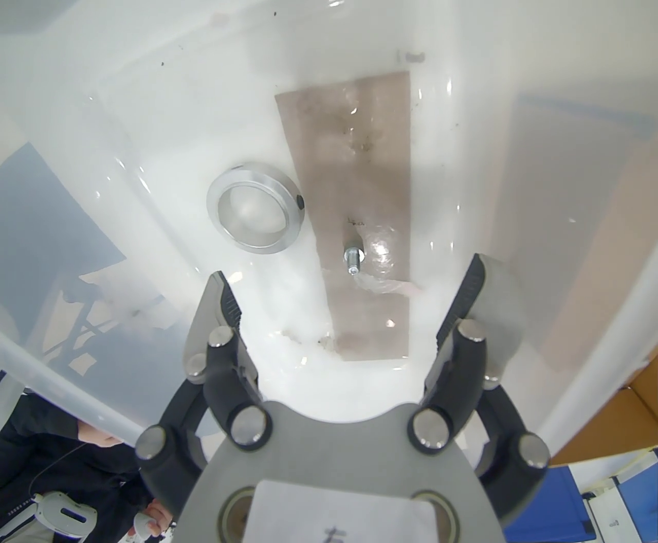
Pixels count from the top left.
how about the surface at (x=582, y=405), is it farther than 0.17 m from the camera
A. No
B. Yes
A.
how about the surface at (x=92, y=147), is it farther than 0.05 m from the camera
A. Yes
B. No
A.
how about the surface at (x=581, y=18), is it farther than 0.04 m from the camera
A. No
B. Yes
B.
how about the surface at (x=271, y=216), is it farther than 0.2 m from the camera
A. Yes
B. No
B.
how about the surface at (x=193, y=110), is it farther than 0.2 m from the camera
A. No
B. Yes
A.
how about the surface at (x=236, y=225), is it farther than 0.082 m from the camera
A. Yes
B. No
A.
